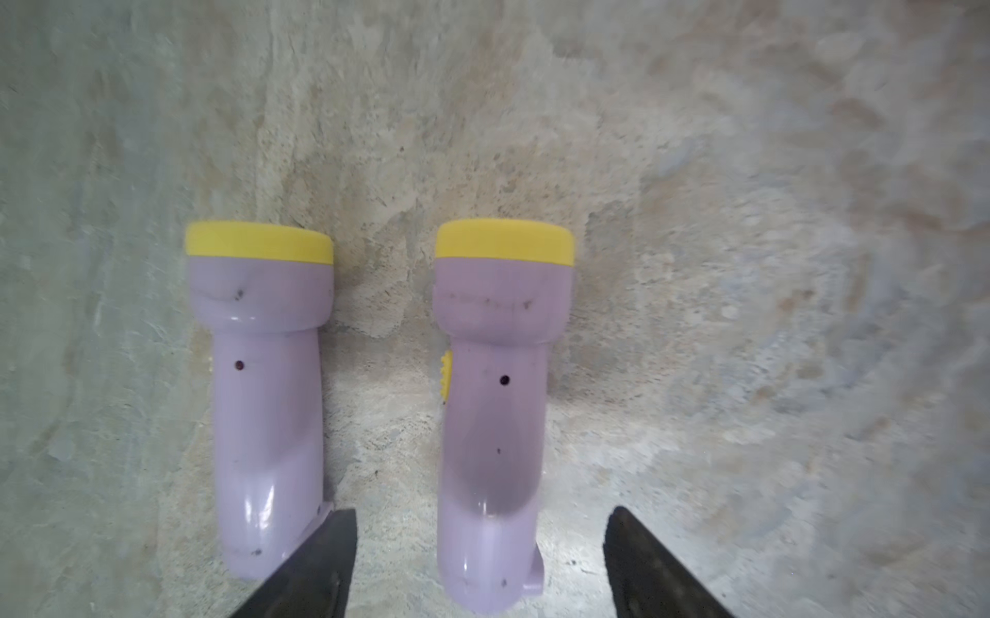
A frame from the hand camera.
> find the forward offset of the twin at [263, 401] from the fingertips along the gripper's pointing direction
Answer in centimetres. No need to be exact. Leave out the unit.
3
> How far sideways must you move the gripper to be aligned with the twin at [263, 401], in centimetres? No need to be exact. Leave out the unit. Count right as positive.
-8
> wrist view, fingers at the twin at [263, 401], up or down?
up
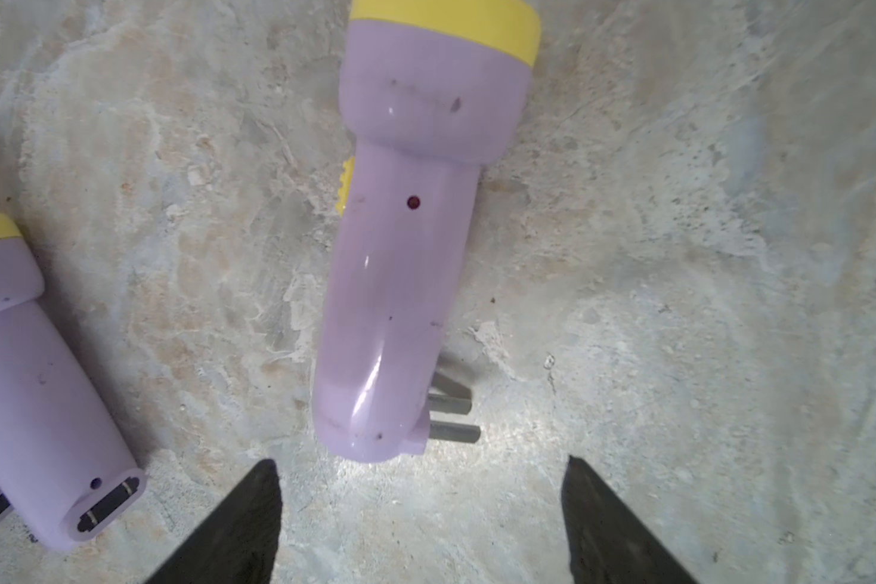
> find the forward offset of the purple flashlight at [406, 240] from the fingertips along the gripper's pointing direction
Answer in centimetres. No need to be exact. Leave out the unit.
3
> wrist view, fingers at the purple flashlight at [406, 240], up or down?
up
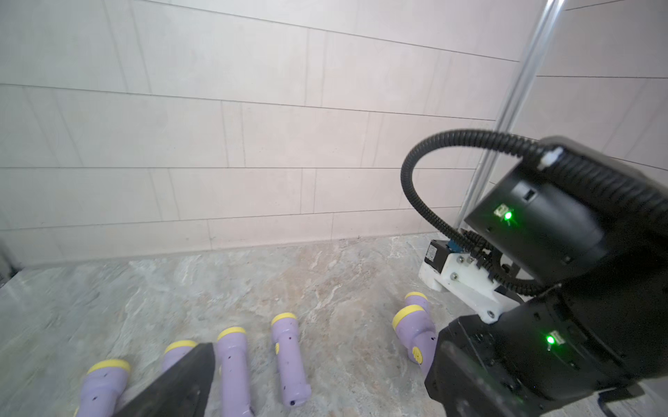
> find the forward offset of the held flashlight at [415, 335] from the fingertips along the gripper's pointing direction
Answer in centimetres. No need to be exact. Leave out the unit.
17
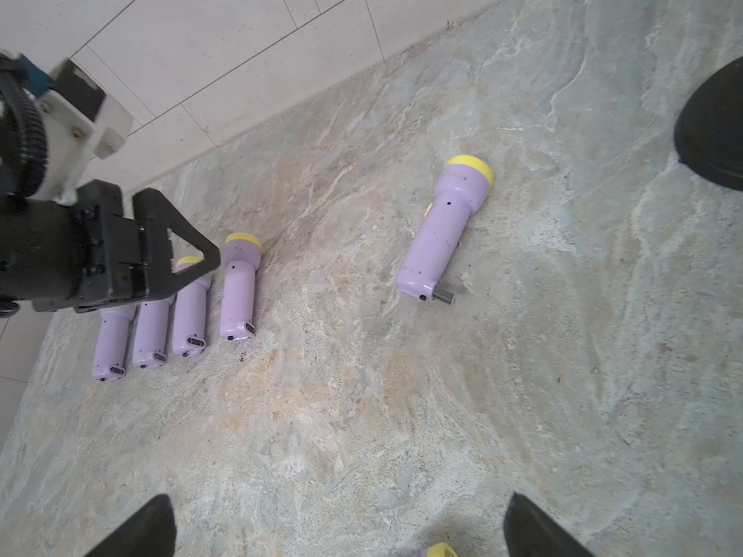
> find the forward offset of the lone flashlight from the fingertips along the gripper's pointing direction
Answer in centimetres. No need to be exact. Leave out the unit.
24
